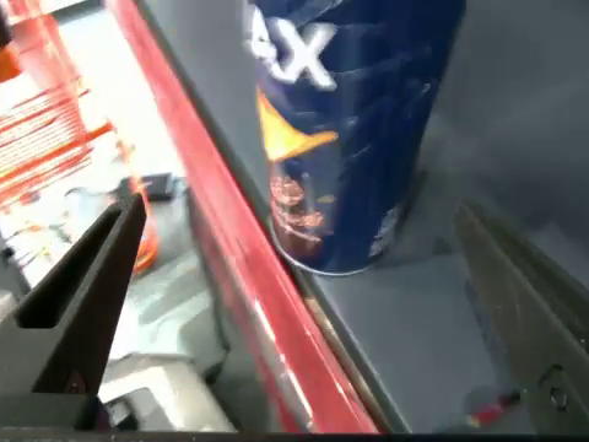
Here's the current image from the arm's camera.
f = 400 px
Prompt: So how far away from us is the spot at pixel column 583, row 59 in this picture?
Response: 29.0 cm.

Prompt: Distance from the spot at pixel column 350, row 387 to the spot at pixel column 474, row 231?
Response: 11.2 cm.

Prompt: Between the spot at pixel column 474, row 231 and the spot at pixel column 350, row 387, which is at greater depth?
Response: The spot at pixel column 350, row 387.

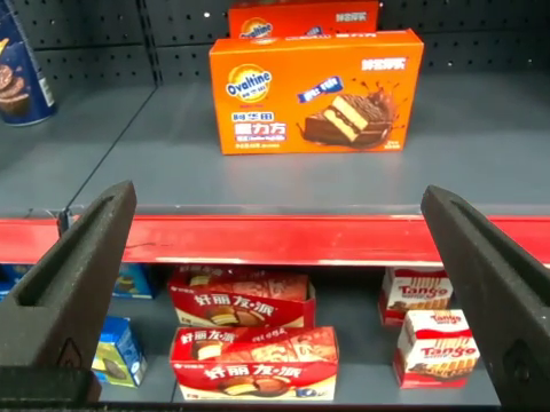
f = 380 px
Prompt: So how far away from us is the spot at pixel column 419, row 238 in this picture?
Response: 30.0 cm.

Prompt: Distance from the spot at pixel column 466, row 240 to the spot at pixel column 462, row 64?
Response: 52.1 cm.

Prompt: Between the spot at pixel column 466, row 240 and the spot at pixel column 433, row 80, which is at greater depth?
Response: The spot at pixel column 433, row 80.

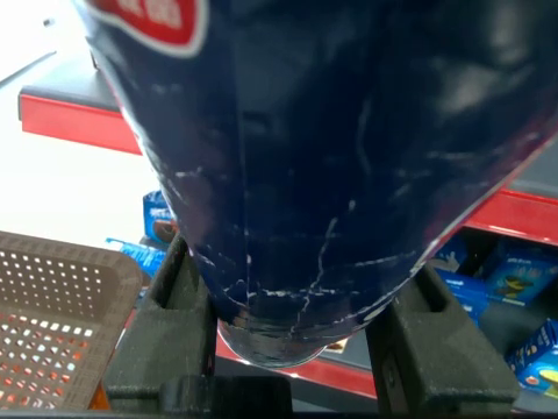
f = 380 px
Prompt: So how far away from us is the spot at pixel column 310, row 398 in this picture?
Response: 68.3 cm.

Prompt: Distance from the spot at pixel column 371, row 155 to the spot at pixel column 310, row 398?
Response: 72.6 cm.

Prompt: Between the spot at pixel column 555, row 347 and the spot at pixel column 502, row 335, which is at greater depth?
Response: The spot at pixel column 502, row 335.

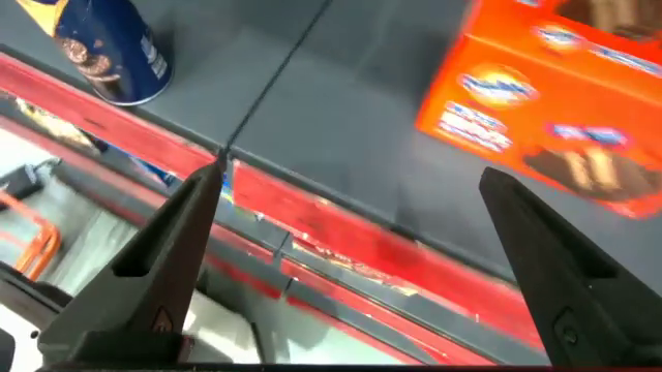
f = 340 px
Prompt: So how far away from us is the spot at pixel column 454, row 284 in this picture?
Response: 25.3 cm.

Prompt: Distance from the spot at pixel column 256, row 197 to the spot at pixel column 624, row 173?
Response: 26.3 cm.

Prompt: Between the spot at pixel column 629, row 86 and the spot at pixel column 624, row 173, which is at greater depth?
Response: The spot at pixel column 624, row 173.

